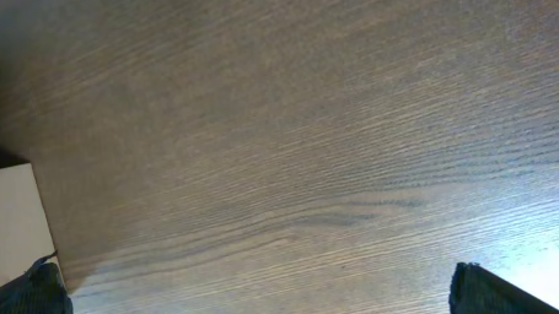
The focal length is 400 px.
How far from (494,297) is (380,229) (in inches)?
9.03

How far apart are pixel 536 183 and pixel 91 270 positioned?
0.372 metres

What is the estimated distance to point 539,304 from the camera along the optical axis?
0.075m

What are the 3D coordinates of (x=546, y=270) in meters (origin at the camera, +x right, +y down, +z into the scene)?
(0.186, 0.079, 0.289)

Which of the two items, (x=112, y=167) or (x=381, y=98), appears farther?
(x=112, y=167)

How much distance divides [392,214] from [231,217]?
12.7 cm

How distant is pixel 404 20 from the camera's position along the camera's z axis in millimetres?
280

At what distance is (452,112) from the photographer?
284 millimetres

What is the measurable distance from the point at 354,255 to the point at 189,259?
0.139 metres

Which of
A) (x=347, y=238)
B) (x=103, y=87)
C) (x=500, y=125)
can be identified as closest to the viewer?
(x=500, y=125)

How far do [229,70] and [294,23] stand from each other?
0.202 feet

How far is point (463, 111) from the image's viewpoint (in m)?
0.282

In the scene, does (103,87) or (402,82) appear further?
(103,87)

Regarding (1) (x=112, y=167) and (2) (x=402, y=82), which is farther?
(1) (x=112, y=167)

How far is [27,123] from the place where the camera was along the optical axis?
0.356 m

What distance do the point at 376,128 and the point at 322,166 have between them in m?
0.049

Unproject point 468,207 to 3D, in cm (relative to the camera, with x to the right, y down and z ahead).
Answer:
(13.5, 3.6, 29.3)

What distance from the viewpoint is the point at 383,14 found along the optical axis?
0.926 feet

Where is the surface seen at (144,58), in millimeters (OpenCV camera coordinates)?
(-112, -82, 323)

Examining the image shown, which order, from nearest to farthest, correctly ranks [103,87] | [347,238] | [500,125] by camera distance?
[500,125] < [347,238] < [103,87]

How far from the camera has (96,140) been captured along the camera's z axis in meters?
0.344

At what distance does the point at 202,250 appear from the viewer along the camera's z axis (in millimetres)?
340

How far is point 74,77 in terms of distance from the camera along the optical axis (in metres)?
0.338
